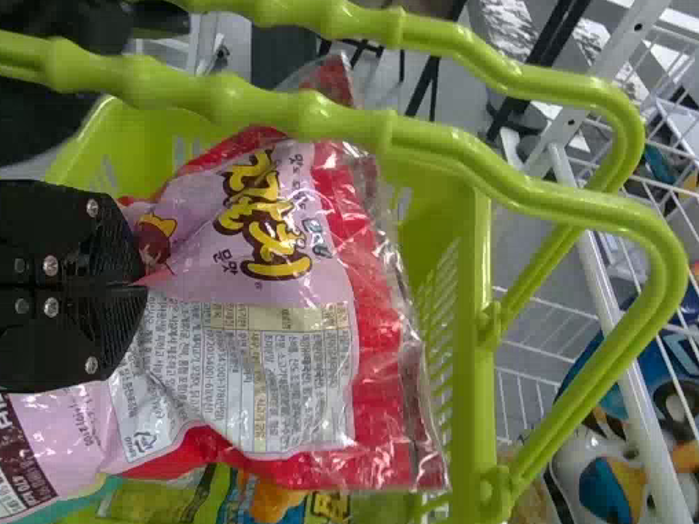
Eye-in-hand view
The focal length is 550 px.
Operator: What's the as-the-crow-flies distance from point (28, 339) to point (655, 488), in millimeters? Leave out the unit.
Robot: 250
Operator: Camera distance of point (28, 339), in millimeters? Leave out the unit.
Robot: 117
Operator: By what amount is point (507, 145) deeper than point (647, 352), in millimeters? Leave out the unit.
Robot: 2077
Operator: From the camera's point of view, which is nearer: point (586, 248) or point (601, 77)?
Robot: point (586, 248)
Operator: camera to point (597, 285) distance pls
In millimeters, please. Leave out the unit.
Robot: 325
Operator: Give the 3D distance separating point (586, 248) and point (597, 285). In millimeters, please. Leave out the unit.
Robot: 29
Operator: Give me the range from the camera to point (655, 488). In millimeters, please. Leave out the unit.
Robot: 235
